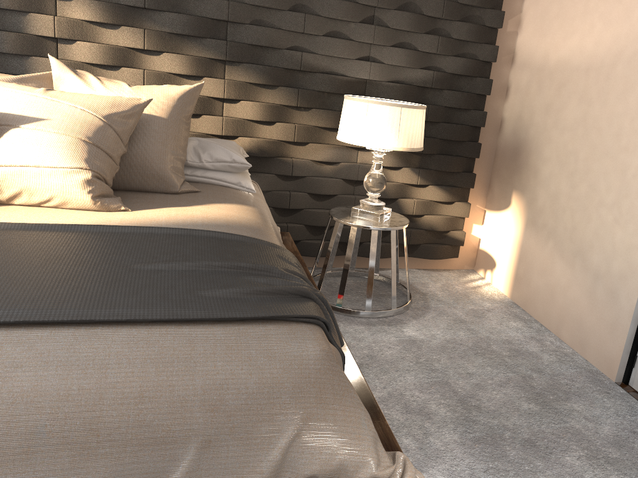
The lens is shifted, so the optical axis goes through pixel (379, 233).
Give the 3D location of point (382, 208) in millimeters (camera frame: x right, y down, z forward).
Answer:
(16, -135, 2977)

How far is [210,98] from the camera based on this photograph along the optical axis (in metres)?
2.97

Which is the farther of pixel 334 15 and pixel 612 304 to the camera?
pixel 334 15

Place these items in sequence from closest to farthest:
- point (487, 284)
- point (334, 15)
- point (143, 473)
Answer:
point (143, 473) < point (334, 15) < point (487, 284)

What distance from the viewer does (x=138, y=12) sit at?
2758 millimetres

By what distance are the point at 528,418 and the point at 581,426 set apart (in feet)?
0.70

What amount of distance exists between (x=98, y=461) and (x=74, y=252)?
0.68 meters

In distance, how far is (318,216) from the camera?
3.32 meters

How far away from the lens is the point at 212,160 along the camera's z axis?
262 cm

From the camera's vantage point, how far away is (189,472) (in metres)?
1.10

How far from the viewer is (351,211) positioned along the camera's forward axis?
3070mm

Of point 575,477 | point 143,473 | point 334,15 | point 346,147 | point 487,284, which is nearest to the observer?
point 143,473

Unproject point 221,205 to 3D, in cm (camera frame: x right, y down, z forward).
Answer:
(-66, -12, 229)

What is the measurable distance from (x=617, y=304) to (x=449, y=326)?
2.74ft

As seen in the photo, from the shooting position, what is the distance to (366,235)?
348cm

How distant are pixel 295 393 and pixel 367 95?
7.68 feet

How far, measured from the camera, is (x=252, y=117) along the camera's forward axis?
9.98 ft

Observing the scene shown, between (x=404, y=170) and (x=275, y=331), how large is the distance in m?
2.21

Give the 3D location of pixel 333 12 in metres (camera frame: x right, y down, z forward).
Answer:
(-0.25, -1.21, 3.01)

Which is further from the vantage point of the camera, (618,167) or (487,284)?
(487,284)

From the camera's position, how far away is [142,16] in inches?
109

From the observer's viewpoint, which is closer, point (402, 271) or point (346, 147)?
point (346, 147)

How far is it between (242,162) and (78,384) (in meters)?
1.68
